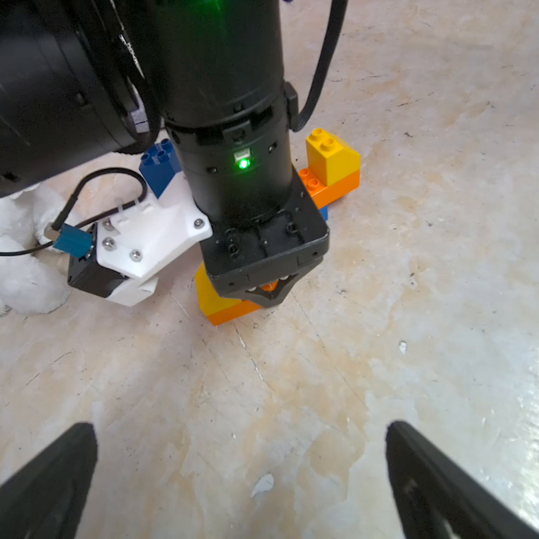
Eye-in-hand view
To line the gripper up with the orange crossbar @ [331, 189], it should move eight centimetres to the right and three centimetres up.
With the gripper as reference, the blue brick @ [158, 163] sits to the left.
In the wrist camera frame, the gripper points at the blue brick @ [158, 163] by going up.
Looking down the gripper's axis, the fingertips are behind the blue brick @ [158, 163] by twenty-two centimetres.
